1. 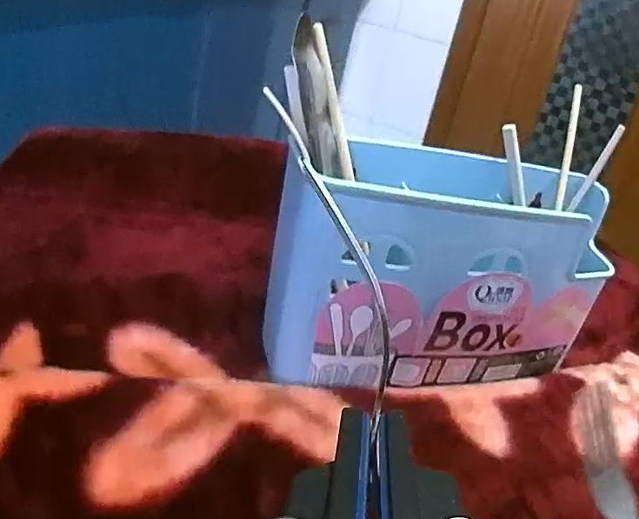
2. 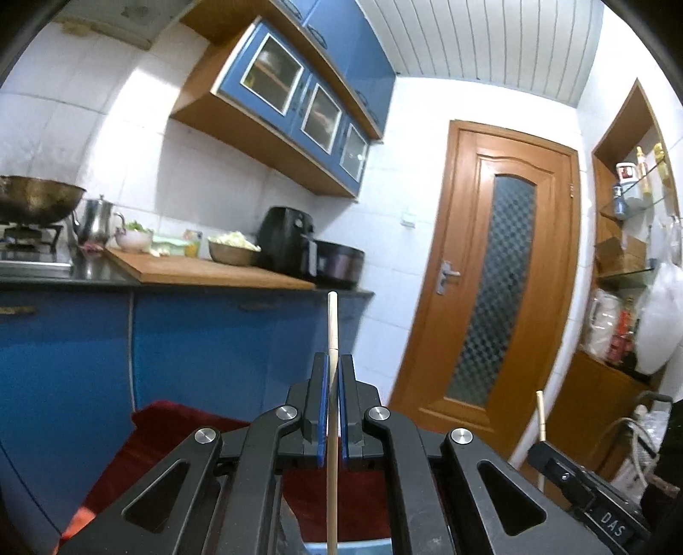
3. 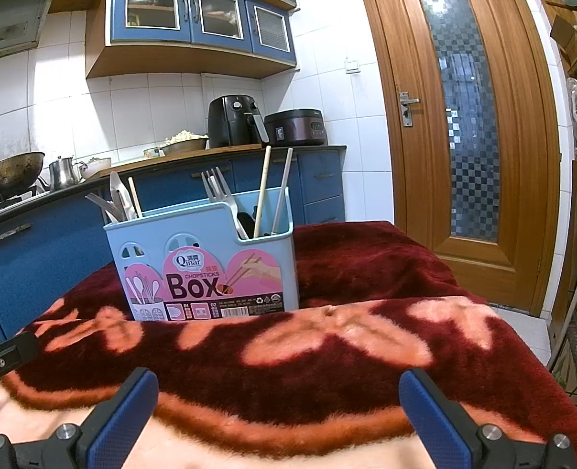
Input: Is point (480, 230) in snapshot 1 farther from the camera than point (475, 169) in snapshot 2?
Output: no
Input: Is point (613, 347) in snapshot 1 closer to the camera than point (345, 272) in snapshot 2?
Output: yes
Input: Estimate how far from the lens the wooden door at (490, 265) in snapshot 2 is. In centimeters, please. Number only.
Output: 120.9
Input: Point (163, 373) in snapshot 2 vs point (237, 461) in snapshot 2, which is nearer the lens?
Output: point (237, 461) in snapshot 2
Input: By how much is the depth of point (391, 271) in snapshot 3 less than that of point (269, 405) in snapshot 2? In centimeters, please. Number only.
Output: 56.7
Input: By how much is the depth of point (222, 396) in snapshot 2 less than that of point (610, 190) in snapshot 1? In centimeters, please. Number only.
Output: 76.4
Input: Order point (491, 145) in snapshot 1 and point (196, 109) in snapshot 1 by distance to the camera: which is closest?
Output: point (196, 109) in snapshot 1
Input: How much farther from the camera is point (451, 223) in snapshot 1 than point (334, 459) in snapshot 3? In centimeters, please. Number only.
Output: 11.8
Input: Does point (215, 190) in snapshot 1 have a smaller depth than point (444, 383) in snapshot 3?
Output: no
